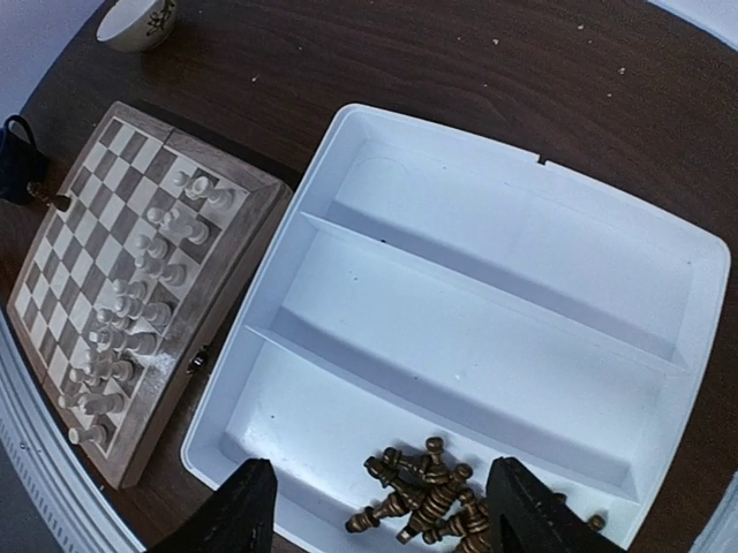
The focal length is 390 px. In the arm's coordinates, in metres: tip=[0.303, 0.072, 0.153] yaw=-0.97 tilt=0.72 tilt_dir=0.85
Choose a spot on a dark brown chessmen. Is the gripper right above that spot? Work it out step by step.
Dark brown chessmen: at (367, 519)
Where the gripper would land: (428, 426)
Offset right in the picture ≈ -0.038 m
Offset up in the picture ≈ -0.060 m
Picture right, in the arm's axes = (cos(yaw), sin(yaw)) = (cos(-0.97), sin(-0.97)) = (0.565, -0.825)
Picture up, in the arm's axes = (-sin(yaw), cos(yaw)) = (0.825, 0.565)
Move = offset right · picture right + offset up · picture up = -0.038 · (0.565, -0.825) + (-0.060) · (0.825, 0.565) = (-0.071, -0.003) m
Target = tip + move = (0.303, 0.072) + (-0.071, -0.003) = (0.232, 0.069) m
Distance to move = √((-0.071)² + (-0.003)²) = 0.071 m
Lined up (within 0.02 m)? 0.071 ≥ 0.02, so no
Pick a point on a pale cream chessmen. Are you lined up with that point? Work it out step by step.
Pale cream chessmen: at (96, 434)
Where the gripper would land: (428, 426)
Offset right in the picture ≈ -0.261 m
Offset up in the picture ≈ -0.029 m
Picture right, in the arm's axes = (cos(yaw), sin(yaw)) = (cos(-0.97), sin(-0.97)) = (0.565, -0.825)
Picture up, in the arm's axes = (-sin(yaw), cos(yaw)) = (0.825, 0.565)
Move = offset right · picture right + offset up · picture up = -0.261 · (0.565, -0.825) + (-0.029) · (0.825, 0.565) = (-0.171, 0.199) m
Target = tip + move = (0.303, 0.072) + (-0.171, 0.199) = (0.132, 0.271) m
Distance to move = √((-0.171)² + 0.199²) = 0.262 m
Lined up (within 0.02 m)? 0.262 ≥ 0.02, so no
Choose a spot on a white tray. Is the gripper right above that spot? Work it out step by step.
White tray: at (406, 264)
Where the gripper would land: (428, 426)
Offset right in the picture ≈ -0.011 m
Offset up in the picture ≈ 0.101 m
Picture right, in the arm's axes = (cos(yaw), sin(yaw)) = (cos(-0.97), sin(-0.97)) = (0.565, -0.825)
Picture up, in the arm's axes = (-sin(yaw), cos(yaw)) = (0.825, 0.565)
Move = offset right · picture right + offset up · picture up = -0.011 · (0.565, -0.825) + 0.101 · (0.825, 0.565) = (0.077, 0.066) m
Target = tip + move = (0.303, 0.072) + (0.077, 0.066) = (0.380, 0.138) m
Distance to move = √(0.077² + 0.066²) = 0.101 m
Lined up (within 0.02 m)? 0.101 ≥ 0.02, so no
